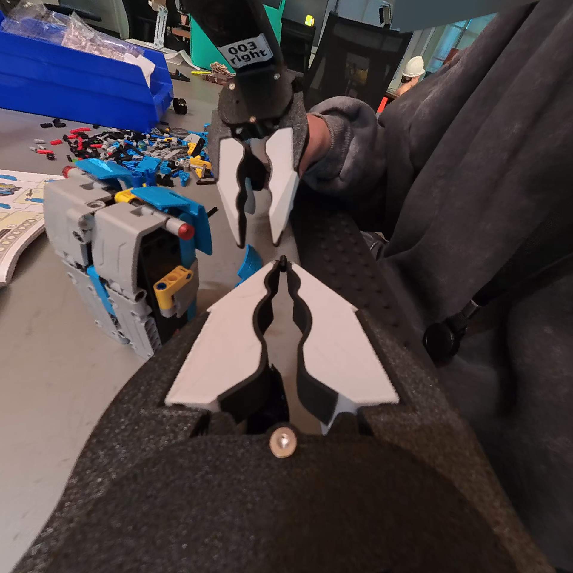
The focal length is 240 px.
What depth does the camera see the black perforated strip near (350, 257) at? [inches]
Depth: 11.5 inches.
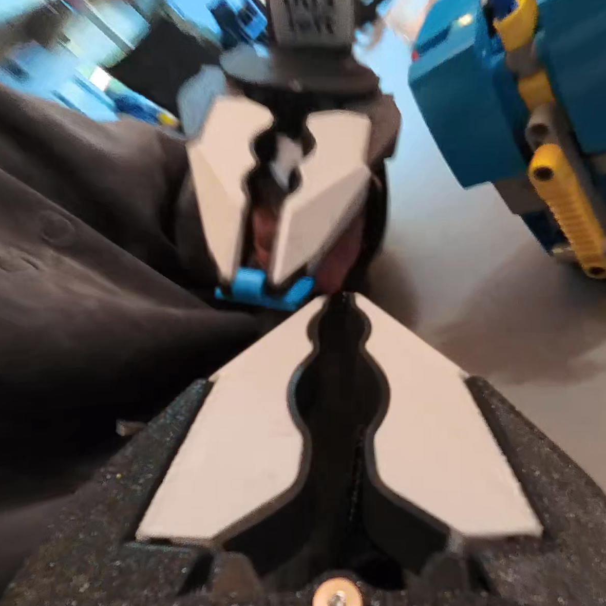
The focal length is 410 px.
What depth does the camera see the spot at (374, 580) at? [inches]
Depth: 5.9 inches.
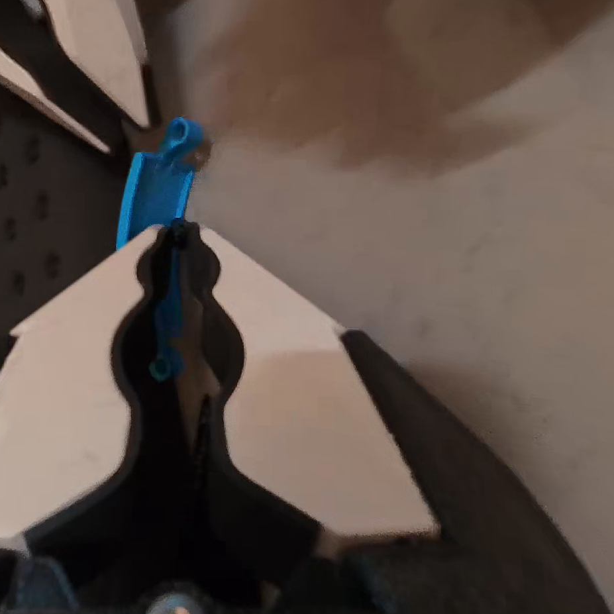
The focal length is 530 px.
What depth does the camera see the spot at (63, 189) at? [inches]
Depth: 6.3 inches.
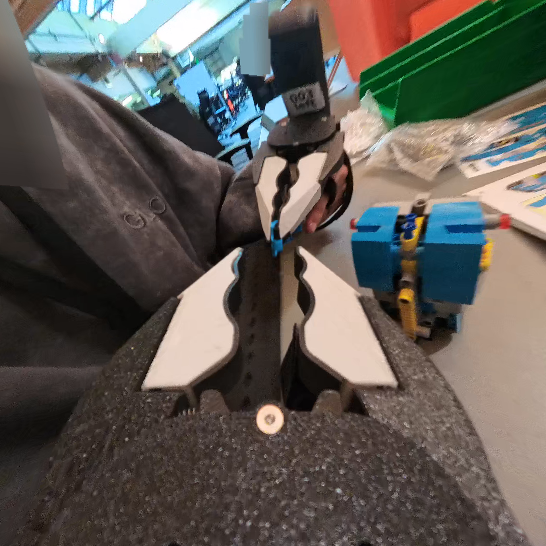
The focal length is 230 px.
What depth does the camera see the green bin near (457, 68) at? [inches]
Depth: 13.5 inches.
